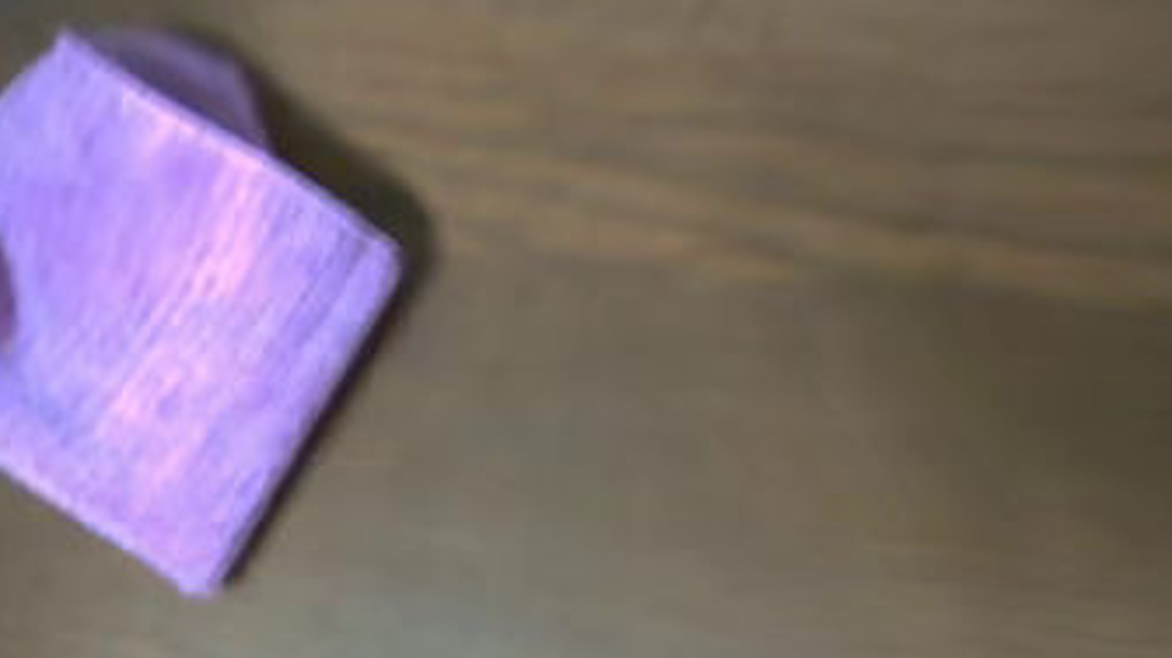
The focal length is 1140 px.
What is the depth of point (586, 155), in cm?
37.7
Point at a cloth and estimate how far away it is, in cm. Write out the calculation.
Location: (138, 288)
Endpoints: (9, 471), (253, 99)
Size in pixels = √((253 - 9)² + (471 - 99)²) = 445 px
True size ≈ 14.7 cm
Depth = focal length × true size / size in pixels = 1140 × 14.7 / 445 = 37.7 cm
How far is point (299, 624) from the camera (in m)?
0.351
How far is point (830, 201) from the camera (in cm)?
36.0
